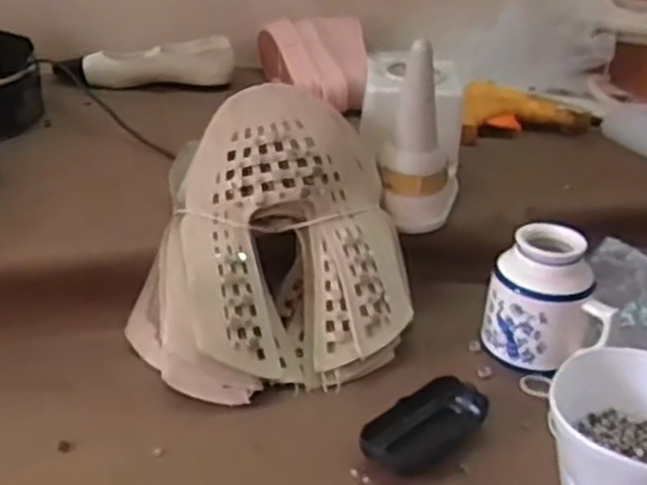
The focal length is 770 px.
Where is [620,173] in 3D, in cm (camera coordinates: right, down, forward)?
(33.0, -7.7, 86.7)

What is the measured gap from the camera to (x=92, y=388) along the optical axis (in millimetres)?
639

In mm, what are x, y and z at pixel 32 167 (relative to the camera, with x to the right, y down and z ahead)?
(-305, -79, 809)

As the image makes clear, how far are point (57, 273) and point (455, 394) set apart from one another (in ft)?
1.187

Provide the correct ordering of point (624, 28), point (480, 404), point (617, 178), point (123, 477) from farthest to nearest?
point (624, 28) → point (617, 178) → point (480, 404) → point (123, 477)

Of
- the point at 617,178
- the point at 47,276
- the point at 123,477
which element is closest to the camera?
the point at 123,477

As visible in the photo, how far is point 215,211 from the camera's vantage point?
67.1cm

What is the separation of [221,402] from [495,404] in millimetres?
223

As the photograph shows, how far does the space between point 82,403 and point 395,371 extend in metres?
0.263

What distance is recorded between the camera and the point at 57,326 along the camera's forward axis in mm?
681

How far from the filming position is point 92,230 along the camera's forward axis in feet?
2.333

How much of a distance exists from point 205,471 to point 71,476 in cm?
9.7

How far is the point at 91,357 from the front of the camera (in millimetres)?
671

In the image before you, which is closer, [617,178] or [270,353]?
[270,353]

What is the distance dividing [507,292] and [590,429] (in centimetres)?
13.2

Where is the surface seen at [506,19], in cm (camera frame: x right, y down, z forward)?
(27.8, -34.1, 118.5)

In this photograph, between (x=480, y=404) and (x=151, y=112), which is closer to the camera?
(x=480, y=404)

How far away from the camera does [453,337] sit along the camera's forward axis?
72.3cm

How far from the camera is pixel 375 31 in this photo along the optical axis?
4.134 feet

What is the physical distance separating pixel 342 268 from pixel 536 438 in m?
0.211

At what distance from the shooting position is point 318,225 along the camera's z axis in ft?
2.271

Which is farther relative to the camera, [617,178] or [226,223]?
[617,178]

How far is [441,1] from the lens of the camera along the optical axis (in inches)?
47.70
